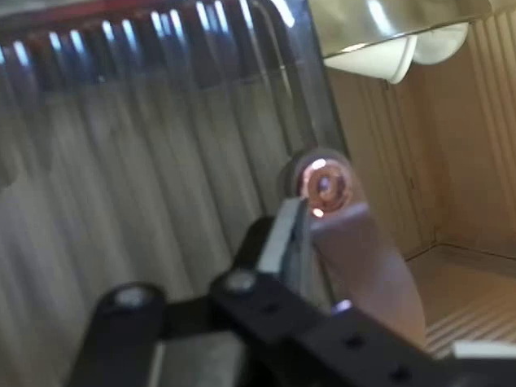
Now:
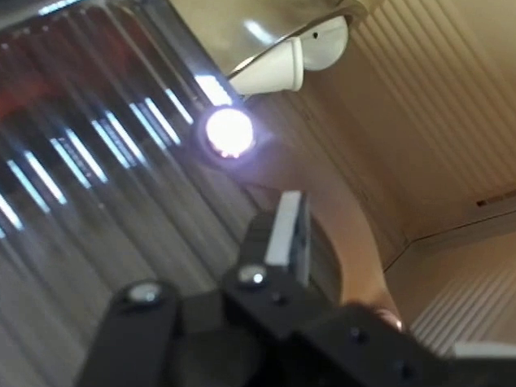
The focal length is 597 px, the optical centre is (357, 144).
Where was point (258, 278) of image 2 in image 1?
on the gripper
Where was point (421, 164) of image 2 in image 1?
[481, 179]
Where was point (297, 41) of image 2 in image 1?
[414, 37]
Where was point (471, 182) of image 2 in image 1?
out of view
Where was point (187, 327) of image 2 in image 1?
on the gripper
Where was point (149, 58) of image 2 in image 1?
[269, 73]
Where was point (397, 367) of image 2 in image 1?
on the gripper
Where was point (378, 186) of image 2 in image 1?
[429, 178]
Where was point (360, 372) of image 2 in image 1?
on the gripper
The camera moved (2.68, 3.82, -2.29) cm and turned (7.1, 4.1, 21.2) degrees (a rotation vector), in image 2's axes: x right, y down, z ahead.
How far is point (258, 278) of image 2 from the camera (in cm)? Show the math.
Match in image 1: it moves with the camera, so can't triangulate
Depth ≈ 11.3 cm
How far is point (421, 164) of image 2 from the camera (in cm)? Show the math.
Match in image 1: (481, 179)
Lens distortion: small
Corrected for the turn = (481, 179) rotated by (-7.1, -4.1, -21.2) degrees = (457, 212)
Disparity in y = 212 - 164 = 48 px
Pixels from centre = 212 - 144 = 68 px
Depth = (focal length * move down - pixels from centre * move ahead) / disparity = (597 * 3.82 - 68 * (-2.29)) / 48 = (2280.54 - (-155.72)) / 48 = 2436.26 / 48 = 50.8 cm
